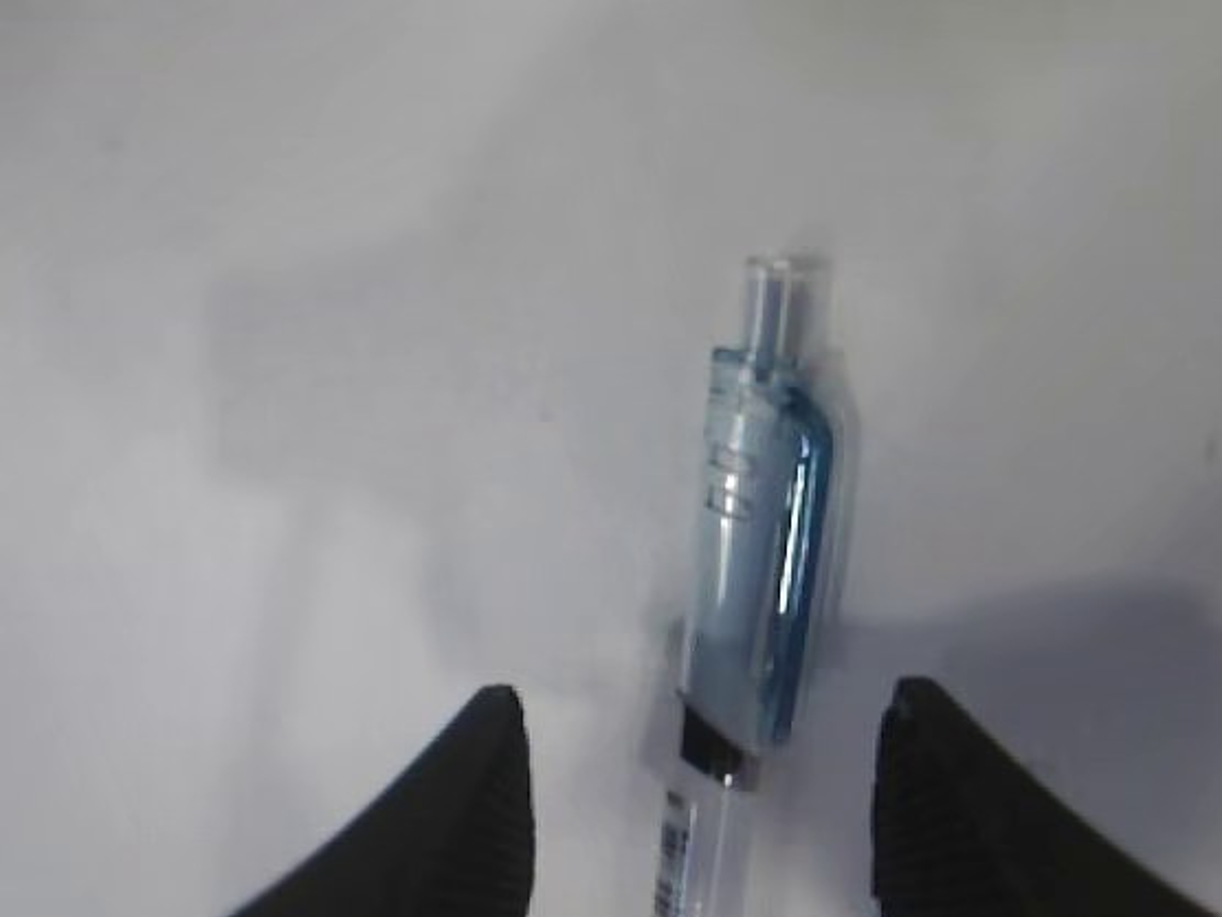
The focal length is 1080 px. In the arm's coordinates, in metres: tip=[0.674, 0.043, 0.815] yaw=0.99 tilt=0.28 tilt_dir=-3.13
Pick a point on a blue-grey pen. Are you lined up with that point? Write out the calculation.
Blue-grey pen: at (770, 449)
Where the gripper would land: (707, 682)
Offset right in the image ≈ 0.008 m
Offset up in the image ≈ 0.028 m
Image right, in the arm's axes = (cos(yaw), sin(yaw)) = (cos(0.99), sin(0.99)) = (0.549, 0.836)
Image up, in the arm's axes = (-sin(yaw), cos(yaw)) = (-0.836, 0.549)
Move = offset right × image right + offset up × image up = 0.008 × (0.549, 0.836) + 0.028 × (-0.836, 0.549) = (-0.019, 0.022) m
Target = tip + move = (0.674, 0.043) + (-0.019, 0.022) = (0.655, 0.065) m
Distance to move = √((-0.019)² + 0.022²) = 0.029 m
Lined up (within 0.02 m)? 0.029 ≥ 0.02, so no
